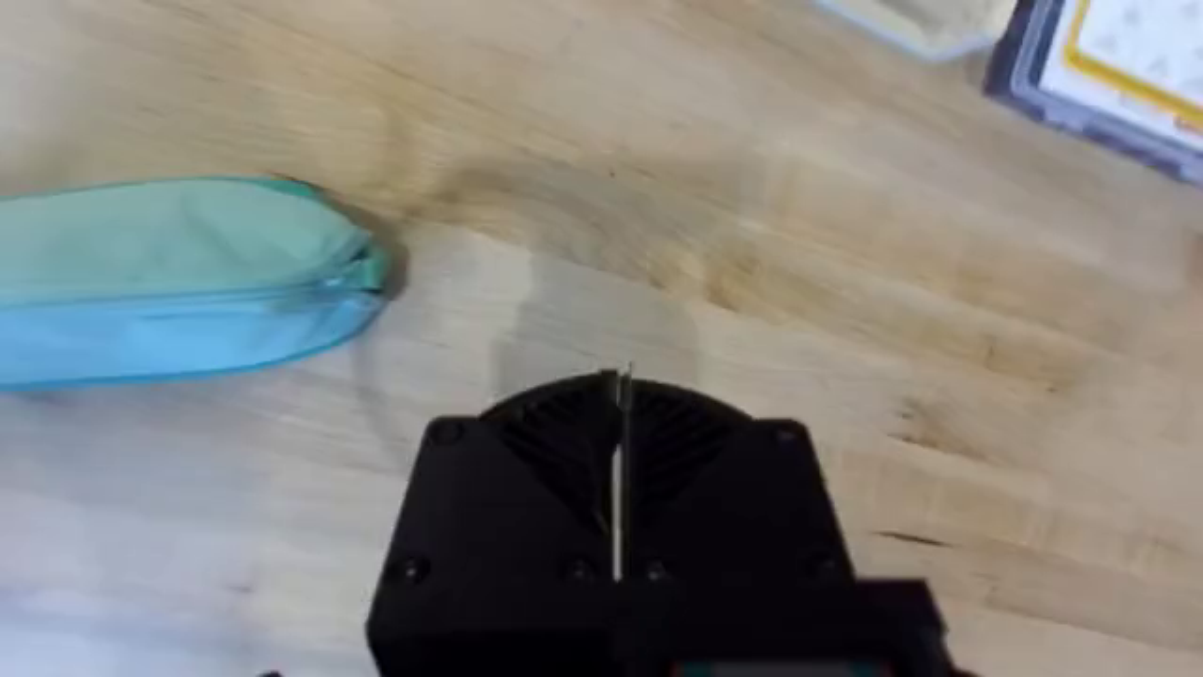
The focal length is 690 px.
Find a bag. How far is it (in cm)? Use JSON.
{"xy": [179, 283], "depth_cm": 24.7}
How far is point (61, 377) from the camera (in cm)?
28.9
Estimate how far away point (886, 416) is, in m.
0.42
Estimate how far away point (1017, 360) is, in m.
0.43
